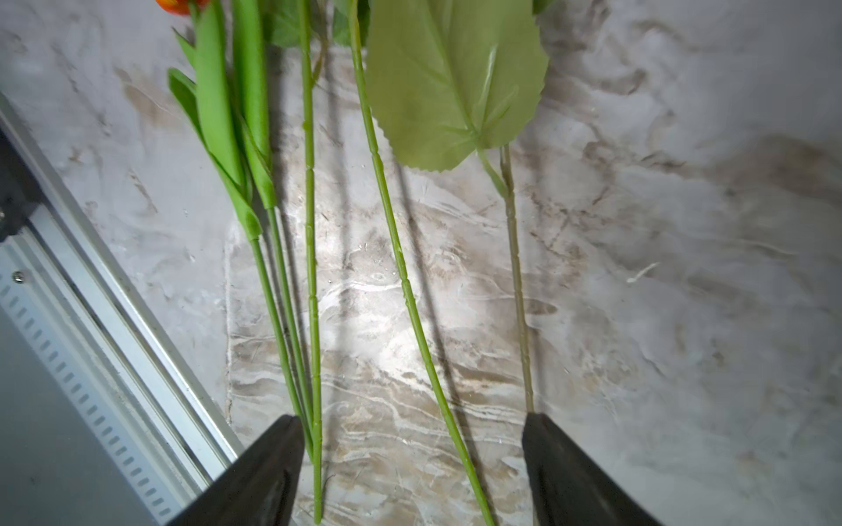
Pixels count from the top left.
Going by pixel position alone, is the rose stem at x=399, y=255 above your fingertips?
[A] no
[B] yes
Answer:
[B] yes
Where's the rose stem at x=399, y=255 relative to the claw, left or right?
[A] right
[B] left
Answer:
[B] left
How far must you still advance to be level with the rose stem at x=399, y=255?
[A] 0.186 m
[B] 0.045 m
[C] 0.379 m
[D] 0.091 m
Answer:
[D] 0.091 m
